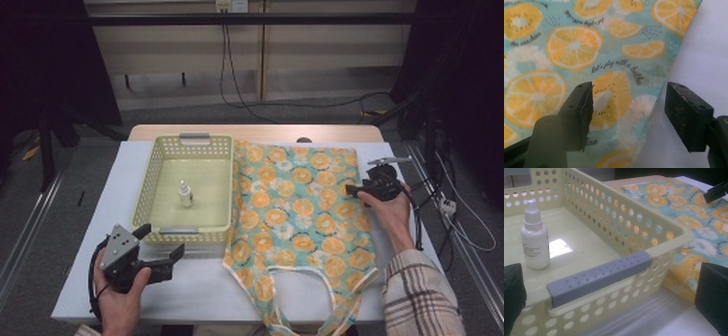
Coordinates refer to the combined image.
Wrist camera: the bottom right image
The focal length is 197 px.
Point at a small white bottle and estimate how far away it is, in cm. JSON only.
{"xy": [535, 243], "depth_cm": 22.4}
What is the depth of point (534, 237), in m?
0.220
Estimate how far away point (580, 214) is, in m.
0.349
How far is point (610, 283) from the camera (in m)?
0.136
